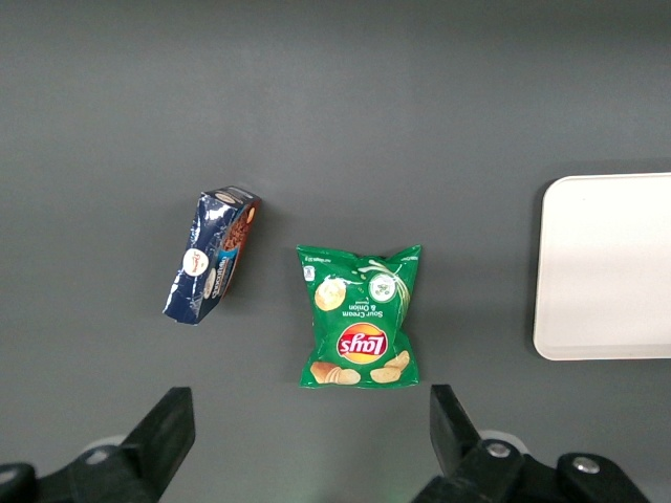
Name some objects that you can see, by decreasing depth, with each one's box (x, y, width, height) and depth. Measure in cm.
1. white tray: [534, 173, 137, 187]; 56.3 cm
2. green chip bag: [297, 245, 124, 143]; 51.2 cm
3. dark blue snack box: [164, 185, 97, 140]; 44.8 cm

